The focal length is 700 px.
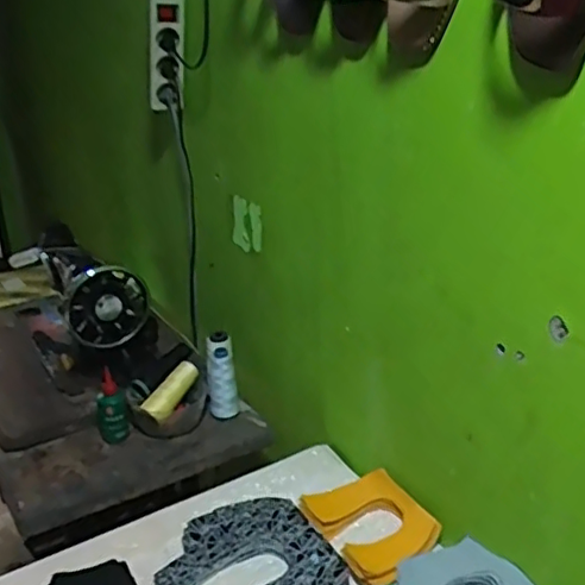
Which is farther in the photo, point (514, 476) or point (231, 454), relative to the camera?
point (231, 454)

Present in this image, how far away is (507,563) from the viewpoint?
748mm

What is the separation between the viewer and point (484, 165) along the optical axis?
2.122 feet

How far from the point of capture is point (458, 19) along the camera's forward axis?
0.61 m

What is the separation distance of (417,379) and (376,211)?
0.20 m

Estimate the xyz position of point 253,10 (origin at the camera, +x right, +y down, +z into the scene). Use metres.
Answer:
(-0.047, -0.346, 0.860)

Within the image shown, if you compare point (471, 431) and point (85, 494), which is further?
point (85, 494)

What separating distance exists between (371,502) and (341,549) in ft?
0.30

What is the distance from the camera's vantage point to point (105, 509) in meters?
0.96

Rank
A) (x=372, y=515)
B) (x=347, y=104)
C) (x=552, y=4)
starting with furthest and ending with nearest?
1. (x=372, y=515)
2. (x=347, y=104)
3. (x=552, y=4)

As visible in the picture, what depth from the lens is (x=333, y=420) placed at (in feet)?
3.28

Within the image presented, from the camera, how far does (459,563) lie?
0.77 m

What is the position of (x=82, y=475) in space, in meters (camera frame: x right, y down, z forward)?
(-0.309, 0.269, 1.027)

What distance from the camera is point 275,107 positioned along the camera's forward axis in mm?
930

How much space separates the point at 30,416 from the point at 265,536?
0.52m

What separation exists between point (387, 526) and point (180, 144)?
631mm

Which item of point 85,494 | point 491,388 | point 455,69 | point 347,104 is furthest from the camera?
point 85,494

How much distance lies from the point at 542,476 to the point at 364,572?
0.770 ft

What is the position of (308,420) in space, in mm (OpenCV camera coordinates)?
(24, 192, 1058)

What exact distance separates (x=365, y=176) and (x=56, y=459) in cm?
60.4

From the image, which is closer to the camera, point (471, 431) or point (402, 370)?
point (471, 431)

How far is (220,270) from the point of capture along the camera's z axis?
122.1 cm

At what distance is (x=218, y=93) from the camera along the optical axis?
40.02 inches
